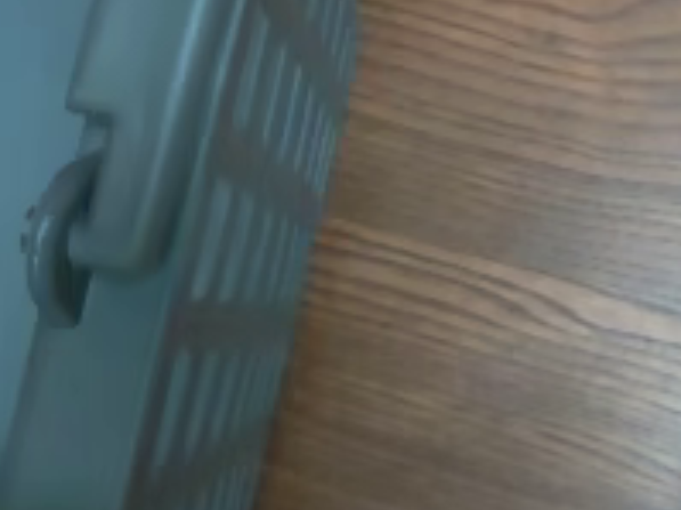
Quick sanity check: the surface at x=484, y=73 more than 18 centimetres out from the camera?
yes
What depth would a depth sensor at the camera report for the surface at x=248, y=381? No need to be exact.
33 centimetres
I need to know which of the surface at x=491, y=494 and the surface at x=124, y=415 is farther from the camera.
the surface at x=491, y=494
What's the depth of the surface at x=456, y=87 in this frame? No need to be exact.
42 centimetres
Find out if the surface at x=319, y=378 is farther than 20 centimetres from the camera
yes
